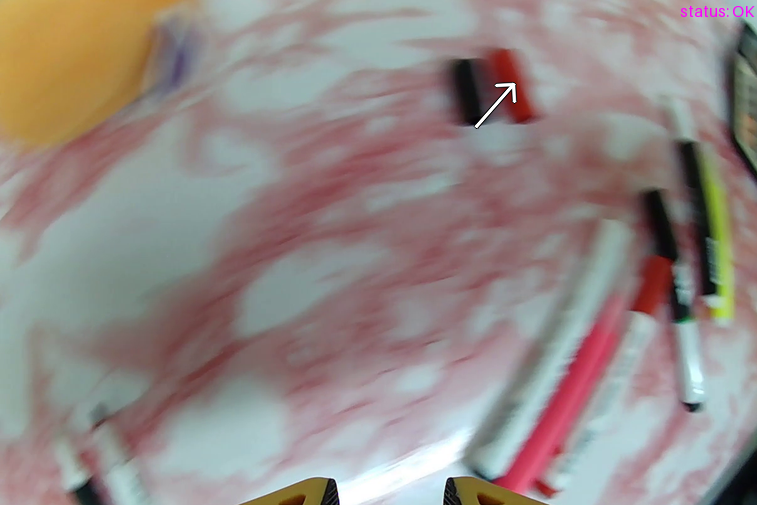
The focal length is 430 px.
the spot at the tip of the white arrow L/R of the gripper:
right
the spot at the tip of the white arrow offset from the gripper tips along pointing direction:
14 centimetres
